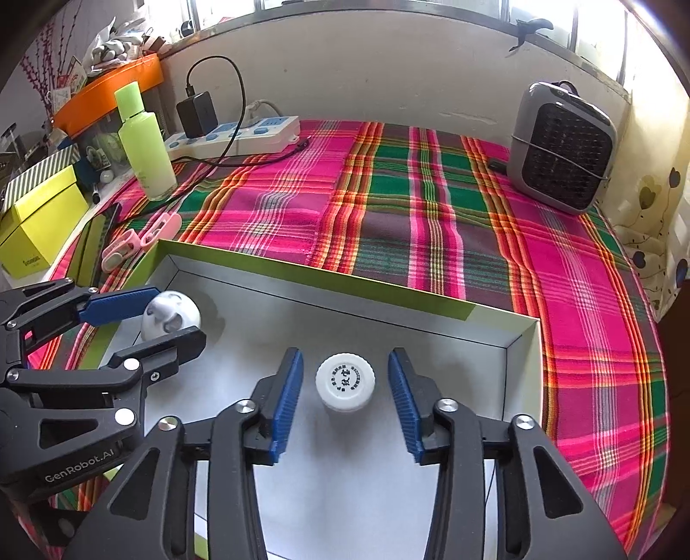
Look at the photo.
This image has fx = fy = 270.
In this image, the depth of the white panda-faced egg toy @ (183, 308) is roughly 0.13 m.
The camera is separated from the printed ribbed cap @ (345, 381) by 0.11 m.
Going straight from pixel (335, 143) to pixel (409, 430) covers 0.32 m.
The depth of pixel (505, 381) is 0.12 m.
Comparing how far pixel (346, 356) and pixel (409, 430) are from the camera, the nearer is pixel (409, 430).
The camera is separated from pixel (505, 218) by 0.20 m.
